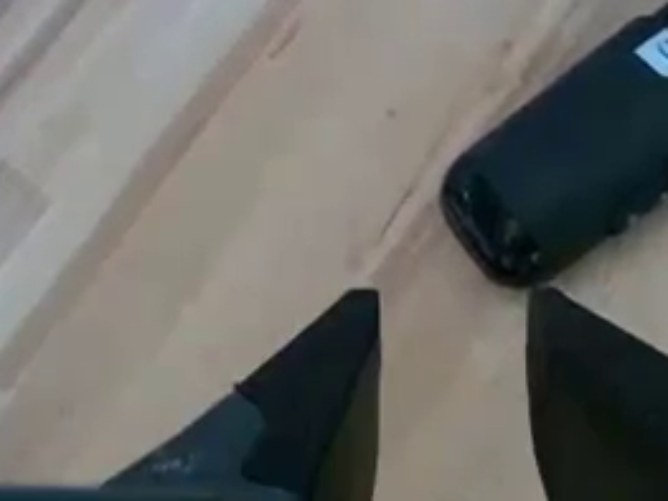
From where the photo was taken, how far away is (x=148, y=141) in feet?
0.983

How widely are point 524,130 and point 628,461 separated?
14.0cm

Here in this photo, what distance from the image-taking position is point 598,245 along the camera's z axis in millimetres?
204

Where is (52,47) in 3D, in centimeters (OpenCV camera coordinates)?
(-12.4, -8.9, 35.5)

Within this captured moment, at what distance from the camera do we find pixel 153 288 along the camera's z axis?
26.9 centimetres

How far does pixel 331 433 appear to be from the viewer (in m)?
0.068

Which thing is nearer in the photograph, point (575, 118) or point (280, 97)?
point (575, 118)

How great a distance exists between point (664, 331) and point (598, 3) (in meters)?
0.099

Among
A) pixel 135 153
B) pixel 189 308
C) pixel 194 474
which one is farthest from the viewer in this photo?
pixel 135 153

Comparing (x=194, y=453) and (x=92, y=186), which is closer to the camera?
(x=194, y=453)

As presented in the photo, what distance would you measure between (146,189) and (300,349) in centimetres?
21.7

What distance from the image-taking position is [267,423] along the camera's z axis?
0.226 ft

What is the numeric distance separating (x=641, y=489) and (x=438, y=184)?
0.170 m

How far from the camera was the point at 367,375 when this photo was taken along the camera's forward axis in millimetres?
85

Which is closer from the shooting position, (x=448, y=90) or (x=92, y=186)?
(x=448, y=90)

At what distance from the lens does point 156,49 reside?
319mm

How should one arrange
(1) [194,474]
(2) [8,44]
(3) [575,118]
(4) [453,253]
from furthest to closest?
(2) [8,44] → (4) [453,253] → (3) [575,118] → (1) [194,474]

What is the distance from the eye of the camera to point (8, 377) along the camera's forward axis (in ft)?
0.930

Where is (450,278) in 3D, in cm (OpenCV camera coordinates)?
(3.1, 0.7, 22.0)

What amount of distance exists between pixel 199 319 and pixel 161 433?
35 millimetres

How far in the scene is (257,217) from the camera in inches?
10.25

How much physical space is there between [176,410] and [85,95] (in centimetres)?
14.8

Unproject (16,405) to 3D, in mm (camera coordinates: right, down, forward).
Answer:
(-104, 50, 276)
